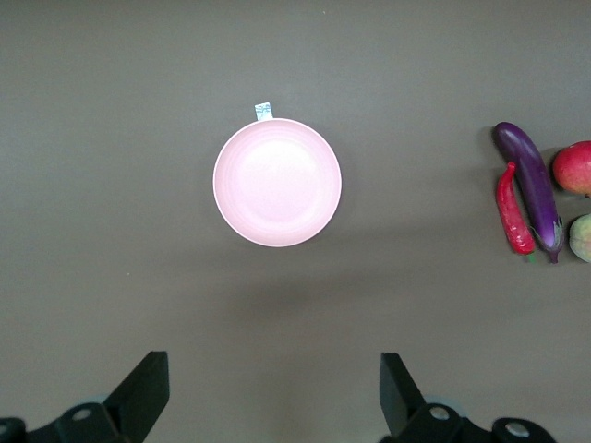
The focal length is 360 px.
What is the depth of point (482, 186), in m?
0.582
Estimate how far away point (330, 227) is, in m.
0.592
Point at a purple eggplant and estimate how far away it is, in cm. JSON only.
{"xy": [518, 148], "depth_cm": 54.2}
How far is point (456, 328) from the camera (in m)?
0.620
